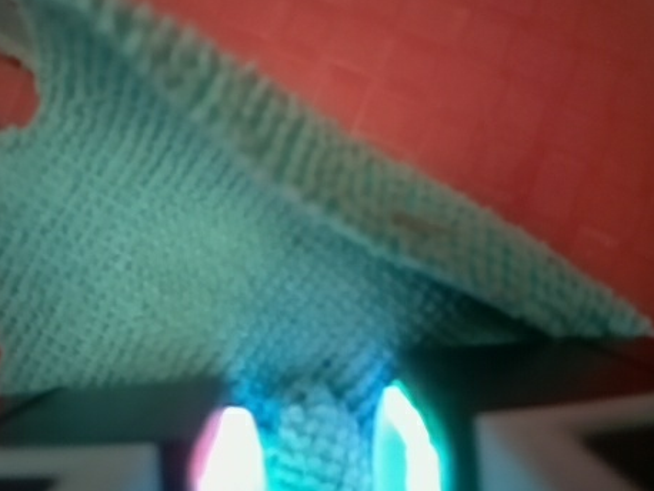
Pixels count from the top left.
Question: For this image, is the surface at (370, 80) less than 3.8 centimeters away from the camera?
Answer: no

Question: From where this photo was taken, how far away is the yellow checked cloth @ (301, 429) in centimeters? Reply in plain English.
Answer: I can't find the yellow checked cloth in this picture.

